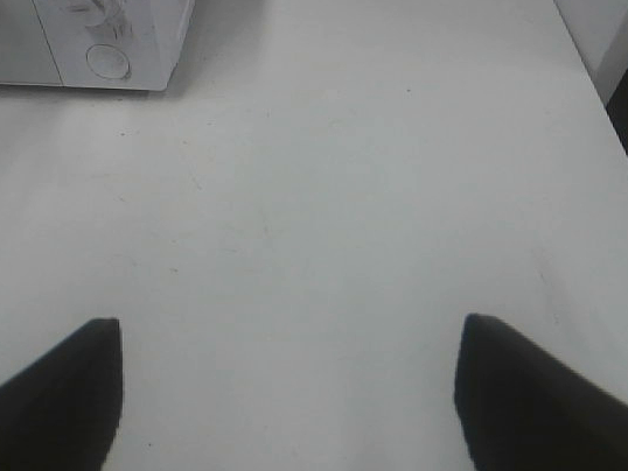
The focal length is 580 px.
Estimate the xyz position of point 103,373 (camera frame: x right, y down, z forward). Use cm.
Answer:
(-3.8, 2.5, 10.6)

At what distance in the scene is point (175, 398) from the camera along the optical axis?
14.28 inches

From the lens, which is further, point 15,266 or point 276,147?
point 276,147

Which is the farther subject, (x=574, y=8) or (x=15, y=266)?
(x=574, y=8)

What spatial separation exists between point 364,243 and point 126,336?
0.181m

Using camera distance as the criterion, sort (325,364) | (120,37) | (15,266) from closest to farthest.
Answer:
(325,364)
(15,266)
(120,37)

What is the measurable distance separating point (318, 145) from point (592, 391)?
0.424 meters

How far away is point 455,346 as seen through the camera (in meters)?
0.391

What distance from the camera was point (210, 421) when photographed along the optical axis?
0.355 meters

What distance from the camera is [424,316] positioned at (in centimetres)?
40.4

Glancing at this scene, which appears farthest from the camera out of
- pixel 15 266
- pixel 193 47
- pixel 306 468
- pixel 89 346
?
pixel 193 47

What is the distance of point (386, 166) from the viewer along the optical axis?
0.490 meters

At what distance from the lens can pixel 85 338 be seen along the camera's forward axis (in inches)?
4.05

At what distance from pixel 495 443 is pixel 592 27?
0.595 meters

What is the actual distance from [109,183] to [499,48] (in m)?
0.410

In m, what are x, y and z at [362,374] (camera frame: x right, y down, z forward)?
(0.030, 0.088, 0.377)

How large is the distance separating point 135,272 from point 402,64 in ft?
1.094

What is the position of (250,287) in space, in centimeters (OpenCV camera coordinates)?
(-4.5, 3.7, 41.2)

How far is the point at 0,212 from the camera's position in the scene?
0.443 meters

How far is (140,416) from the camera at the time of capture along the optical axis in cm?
35.6

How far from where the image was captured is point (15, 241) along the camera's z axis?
0.427 m

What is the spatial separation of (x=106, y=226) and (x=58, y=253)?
0.039 metres

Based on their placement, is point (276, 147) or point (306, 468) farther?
point (276, 147)
